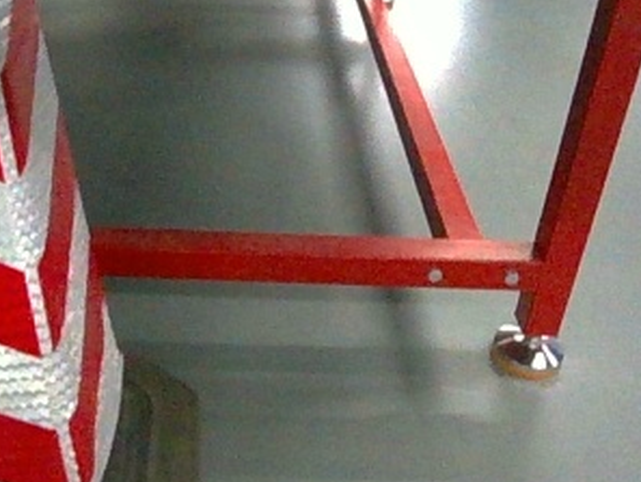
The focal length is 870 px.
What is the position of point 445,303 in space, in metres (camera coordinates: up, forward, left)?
(-0.074, 1.047, -0.145)

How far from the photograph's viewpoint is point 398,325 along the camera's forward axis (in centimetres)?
100.7

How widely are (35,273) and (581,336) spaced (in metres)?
0.673

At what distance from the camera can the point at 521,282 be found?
2.940 feet

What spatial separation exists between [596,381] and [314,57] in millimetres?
976

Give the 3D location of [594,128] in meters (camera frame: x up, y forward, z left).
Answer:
(0.101, 0.802, -0.243)

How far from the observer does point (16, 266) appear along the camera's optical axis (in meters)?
0.531

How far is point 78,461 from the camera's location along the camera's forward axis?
0.615 meters

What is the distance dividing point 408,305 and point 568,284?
0.202m

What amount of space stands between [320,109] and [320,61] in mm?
241

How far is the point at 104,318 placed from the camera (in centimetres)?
71.1

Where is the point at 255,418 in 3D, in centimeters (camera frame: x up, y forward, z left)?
(-17.5, 86.0, 6.5)

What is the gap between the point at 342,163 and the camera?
1323mm

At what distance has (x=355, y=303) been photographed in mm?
1034

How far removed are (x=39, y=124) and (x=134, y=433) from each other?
0.339m

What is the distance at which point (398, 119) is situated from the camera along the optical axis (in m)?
1.192

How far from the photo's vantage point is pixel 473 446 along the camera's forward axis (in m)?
0.857
